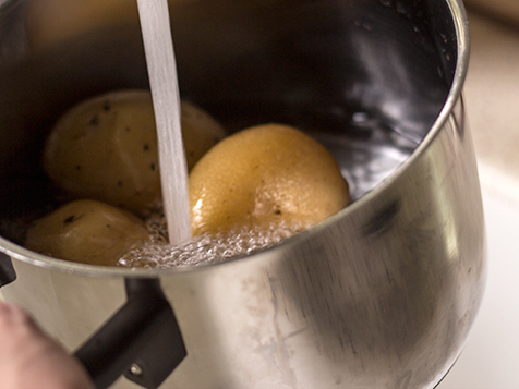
How far does the boiled potato seen at (120,149) lie from the point of view of this shot? Use a full sentence. The boiled potato seen at (120,149) is at a depth of 0.568 meters.
How far does pixel (284,275) lie from the point of view of this shot? Use a full sentence. Pixel (284,275) is at a depth of 0.395 meters.
How far does pixel (210,227) lie from the point of view of this shot? Use a full sentence. Pixel (210,227) is at a depth of 0.519 meters.
How far does pixel (130,90) lie from the point of view of this shot? Use a full sentence. Pixel (130,90) is at a depth of 0.582 meters.
How far does pixel (191,300) lie from the point of view of this shot? Use a full sentence. Pixel (191,300) is at a depth of 0.395 meters.
